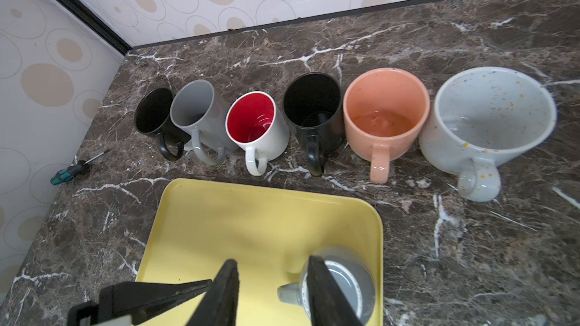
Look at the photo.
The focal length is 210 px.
If the end effector travels 110 millimeters straight along where it's pointed, does it stop short of the black mug at (x=312, y=100)? -> yep
If the end effector travels 90 millimeters straight along where it's pointed, does it stop short of the yellow tray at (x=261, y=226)? -> yep
Which side would I find the yellow tray on relative to my fingers, left or right? -> left
